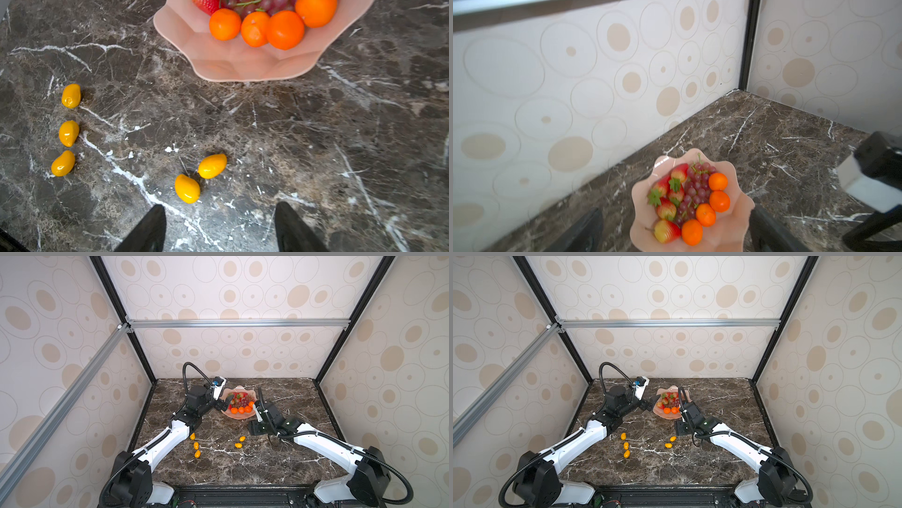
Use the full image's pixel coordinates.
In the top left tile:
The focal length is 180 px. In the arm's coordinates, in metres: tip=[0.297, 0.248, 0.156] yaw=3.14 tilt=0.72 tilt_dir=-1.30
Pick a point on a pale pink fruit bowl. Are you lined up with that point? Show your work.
Pale pink fruit bowl: at (241, 63)
Going straight down, the gripper lands at: (245, 176)
Offset right in the picture: about 0.004 m
Offset up in the picture: about 0.133 m
Picture right, in the arm's axes = (cos(yaw), sin(yaw)) = (cos(3.14), sin(3.14)) = (-1.000, 0.002)
Picture up, in the arm's axes = (-sin(yaw), cos(yaw)) = (-0.002, -1.000)
Move = offset right * picture right + offset up * picture up = 0.004 * (-1.000, 0.002) + 0.133 * (-0.002, -1.000) = (-0.004, -0.133) m
Goal = tip + move = (0.297, 0.248) + (-0.004, -0.133) = (0.293, 0.115) m
Distance to move = sqrt((-0.004)^2 + (-0.133)^2) = 0.133 m
Lined up (within 0.02 m)? 0.133 >= 0.02, so no
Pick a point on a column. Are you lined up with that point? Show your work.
Column: at (68, 132)
Going straight down, the gripper lands at: (245, 176)
Offset right in the picture: about -0.277 m
Offset up in the picture: about 0.060 m
Picture right, in the arm's axes = (cos(yaw), sin(yaw)) = (cos(3.14), sin(3.14)) = (-1.000, 0.002)
Picture up, in the arm's axes = (-sin(yaw), cos(yaw)) = (-0.002, -1.000)
Move = offset right * picture right + offset up * picture up = -0.277 * (-1.000, 0.002) + 0.060 * (-0.002, -1.000) = (0.277, -0.061) m
Goal = tip + move = (0.297, 0.248) + (0.277, -0.061) = (0.574, 0.187) m
Distance to move = sqrt(0.277^2 + (-0.061)^2) = 0.284 m
Lined up (within 0.02 m)? 0.284 >= 0.02, so no
